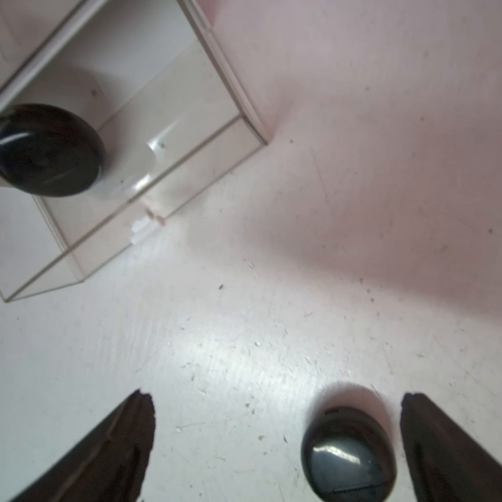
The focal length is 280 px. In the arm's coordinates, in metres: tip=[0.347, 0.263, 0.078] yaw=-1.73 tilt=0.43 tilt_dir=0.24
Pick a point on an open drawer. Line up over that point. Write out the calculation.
Open drawer: at (206, 160)
Going straight down, the gripper lands at: (306, 339)
Gap right in the picture ≈ -0.057 m
Gap up in the picture ≈ 0.094 m
Picture right, in the arm's axes = (cos(yaw), sin(yaw)) = (cos(-1.73), sin(-1.73)) = (-0.159, -0.987)
Picture up, in the arm's axes = (-sin(yaw), cos(yaw)) = (0.987, -0.159)
Move = gap right × picture right + gap up × picture up = -0.057 × (-0.159, -0.987) + 0.094 × (0.987, -0.159) = (0.102, 0.041) m
New position = tip + move = (0.347, 0.263) + (0.102, 0.041) = (0.449, 0.304) m
Distance to move = √(0.102² + 0.041²) = 0.110 m
Lined up before the move (within 0.02 m)? 0.110 ≥ 0.02, so no
